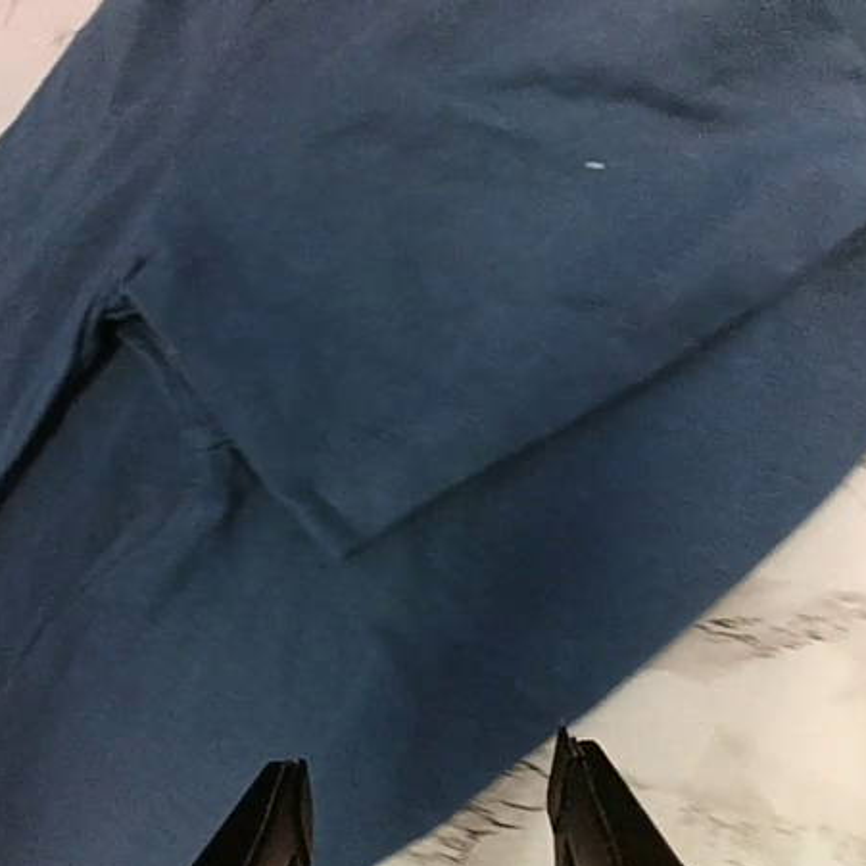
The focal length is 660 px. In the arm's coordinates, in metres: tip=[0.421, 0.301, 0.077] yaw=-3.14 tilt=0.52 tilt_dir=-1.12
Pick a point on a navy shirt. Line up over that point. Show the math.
Navy shirt: pixel (352, 373)
Going straight down, the gripper lands at: (473, 675)
Error right in the picture ≈ -0.027 m
Error up in the picture ≈ 0.072 m
Picture right, in the arm's axes = (cos(yaw), sin(yaw)) = (cos(-3.14), sin(-3.14)) = (-1.000, -0.002)
Picture up, in the arm's axes = (-sin(yaw), cos(yaw)) = (0.002, -1.000)
Move = error right × picture right + error up × picture up = -0.027 × (-1.000, -0.002) + 0.072 × (0.002, -1.000) = (0.027, -0.072) m
Goal = tip + move = (0.421, 0.301) + (0.027, -0.072) = (0.448, 0.229) m
Distance to move = √(0.027² + (-0.072)²) = 0.077 m
Already lined up (within 0.02 m)? 0.077 ≥ 0.02, so no
